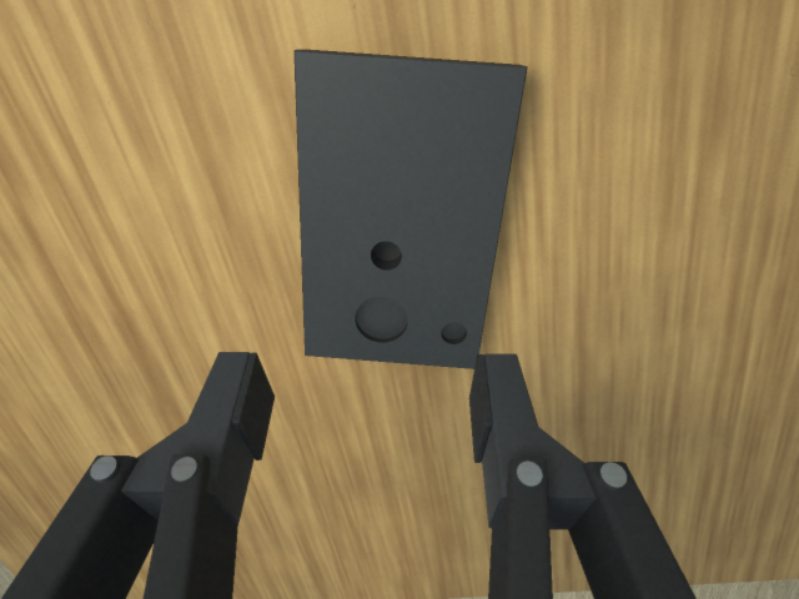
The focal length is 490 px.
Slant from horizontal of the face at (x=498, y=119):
0 degrees
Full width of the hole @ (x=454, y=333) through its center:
1.1 centimeters
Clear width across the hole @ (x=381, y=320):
2.2 centimeters
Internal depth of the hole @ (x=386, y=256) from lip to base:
0.9 centimeters
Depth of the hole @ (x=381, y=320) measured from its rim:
0.3 centimeters
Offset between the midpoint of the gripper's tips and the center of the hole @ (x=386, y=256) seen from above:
0.2 centimeters
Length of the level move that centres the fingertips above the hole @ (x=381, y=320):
3.0 centimeters
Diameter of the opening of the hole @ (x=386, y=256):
1.2 centimeters
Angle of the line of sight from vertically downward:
28 degrees
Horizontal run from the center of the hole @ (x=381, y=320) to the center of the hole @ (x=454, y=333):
3.0 centimeters
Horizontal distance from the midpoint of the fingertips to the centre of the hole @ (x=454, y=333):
4.4 centimeters
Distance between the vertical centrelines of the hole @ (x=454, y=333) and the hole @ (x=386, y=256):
4.4 centimeters
